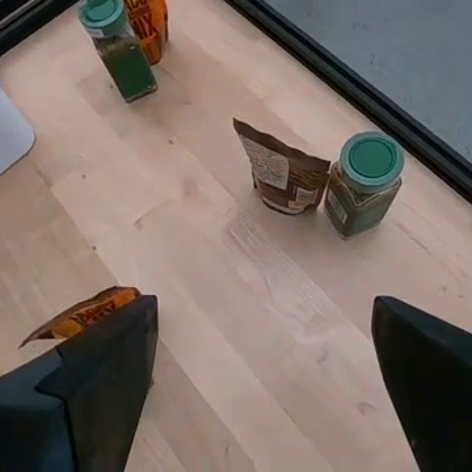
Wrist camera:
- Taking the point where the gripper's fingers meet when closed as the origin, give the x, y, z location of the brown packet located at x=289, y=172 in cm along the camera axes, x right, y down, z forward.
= (4.2, -7.1, 23.8)
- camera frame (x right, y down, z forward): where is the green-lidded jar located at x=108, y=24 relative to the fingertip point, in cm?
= (-11.8, -21.4, 28.0)
